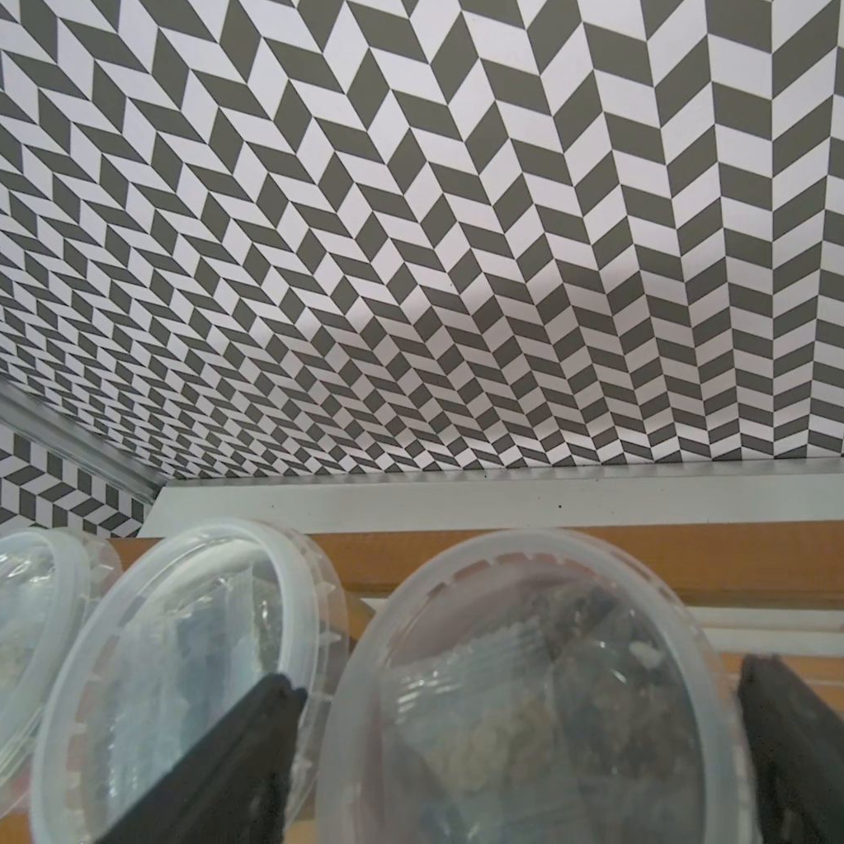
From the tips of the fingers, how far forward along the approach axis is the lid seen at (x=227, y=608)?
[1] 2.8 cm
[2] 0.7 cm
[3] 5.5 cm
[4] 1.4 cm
[1]
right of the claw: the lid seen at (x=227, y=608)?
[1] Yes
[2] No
[2]
